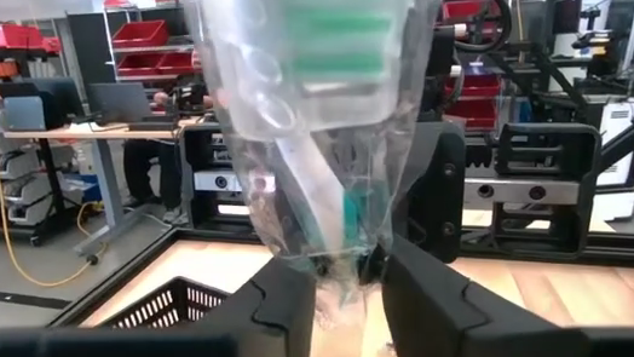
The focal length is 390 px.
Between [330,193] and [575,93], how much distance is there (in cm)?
315.5

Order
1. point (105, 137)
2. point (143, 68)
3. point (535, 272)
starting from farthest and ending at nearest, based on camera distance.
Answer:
point (143, 68)
point (105, 137)
point (535, 272)

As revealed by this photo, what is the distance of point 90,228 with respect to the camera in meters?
2.783

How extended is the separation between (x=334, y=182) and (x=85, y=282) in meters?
2.485

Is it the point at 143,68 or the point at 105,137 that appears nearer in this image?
the point at 105,137

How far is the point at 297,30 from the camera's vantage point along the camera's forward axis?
0.218 ft

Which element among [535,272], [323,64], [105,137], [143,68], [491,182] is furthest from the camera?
[143,68]

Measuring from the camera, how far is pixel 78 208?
2.886m

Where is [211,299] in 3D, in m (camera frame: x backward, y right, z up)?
(-0.439, -0.120, -0.137)

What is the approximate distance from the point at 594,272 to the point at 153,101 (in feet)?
7.724

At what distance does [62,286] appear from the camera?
2091 millimetres

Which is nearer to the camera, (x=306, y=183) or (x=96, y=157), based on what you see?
(x=306, y=183)

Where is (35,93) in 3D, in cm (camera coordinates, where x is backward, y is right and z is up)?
(-218.0, -158.7, 47.7)

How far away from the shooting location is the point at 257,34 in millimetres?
67

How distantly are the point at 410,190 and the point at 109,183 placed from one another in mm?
2903

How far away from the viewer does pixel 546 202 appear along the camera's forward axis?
16.4 centimetres

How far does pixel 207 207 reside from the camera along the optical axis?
0.198m

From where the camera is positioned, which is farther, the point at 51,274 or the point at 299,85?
the point at 51,274

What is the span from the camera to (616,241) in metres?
0.571

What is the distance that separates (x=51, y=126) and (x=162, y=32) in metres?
2.503

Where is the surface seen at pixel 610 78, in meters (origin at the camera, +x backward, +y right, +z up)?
(-2.847, 2.127, 0.727)

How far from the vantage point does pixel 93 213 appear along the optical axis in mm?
2979

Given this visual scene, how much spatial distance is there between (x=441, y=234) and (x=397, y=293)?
7.4 centimetres
